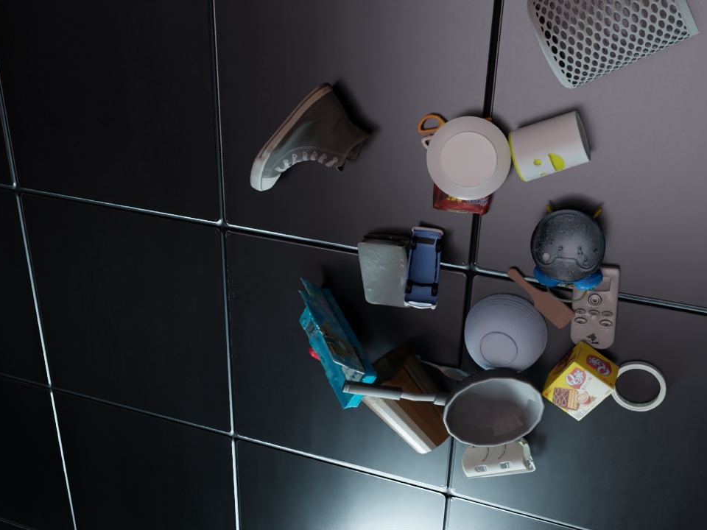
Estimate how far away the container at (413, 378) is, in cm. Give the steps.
Edge pixels: (375, 361), (446, 439)
True size parallel to the image plane ~ 19.8 cm
Apparent size = sqrt((446 - 375)**2 + (439 - 361)**2) = 105 px
Focal length ~ 680 px
Depth = focal length * true size / apparent size = 680 * 19.8 / 105 = 128.2 cm
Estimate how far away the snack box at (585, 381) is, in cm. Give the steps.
Edge pixels: (601, 354), (561, 409)
True size parallel to the image plane ~ 11.8 cm
Apparent size = sqrt((601 - 561)**2 + (409 - 354)**2) = 68 px
Depth = focal length * true size / apparent size = 680 * 11.8 / 68 = 118.0 cm
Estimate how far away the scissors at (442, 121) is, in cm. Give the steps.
Edge pixels: (422, 144), (491, 116)
True size parallel to the image plane ~ 12.3 cm
Apparent size = sqrt((491 - 422)**2 + (144 - 116)**2) = 74 px
Depth = focal length * true size / apparent size = 680 * 12.3 / 74 = 113.0 cm
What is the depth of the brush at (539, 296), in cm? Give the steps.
Edge pixels: (506, 272), (569, 322)
True size parallel to the image plane ~ 13.9 cm
Apparent size = sqrt((569 - 506)**2 + (322 - 272)**2) = 80 px
Depth = focal length * true size / apparent size = 680 * 13.9 / 80 = 118.2 cm
